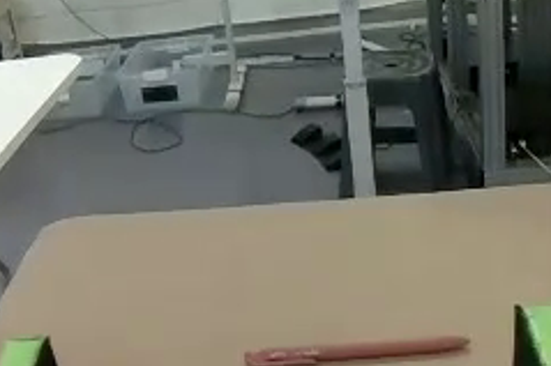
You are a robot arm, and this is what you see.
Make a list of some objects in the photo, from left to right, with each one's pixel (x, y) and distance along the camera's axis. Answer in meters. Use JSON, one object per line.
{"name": "clear plastic bin", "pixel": [93, 86], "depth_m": 3.642}
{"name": "clear plastic bin", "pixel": [155, 77], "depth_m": 3.544}

